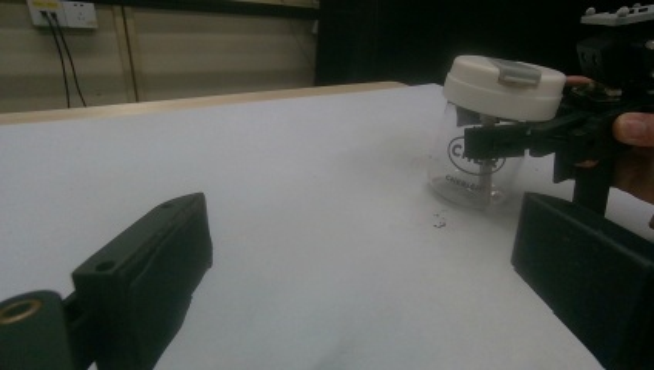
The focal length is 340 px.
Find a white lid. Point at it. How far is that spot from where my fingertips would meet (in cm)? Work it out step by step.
Where the fingertips would meet: at (355, 207), depth ≈ 11.4 cm
White lid: at (505, 88), depth ≈ 23.2 cm
Ahead = object depth − fingertip depth = 23.2 − 11.4 = 11.8 cm
Right of the fingertips ≈ 11.4 cm
Down from the fingertips ≈ -7.5 cm
Total distance = √(ahead² + right² + down²) = √(11.8² + 11.4² + (-7.5)²) = 18.0 cm
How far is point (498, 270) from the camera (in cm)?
22.7
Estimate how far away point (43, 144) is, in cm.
29.7
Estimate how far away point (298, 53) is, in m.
1.768
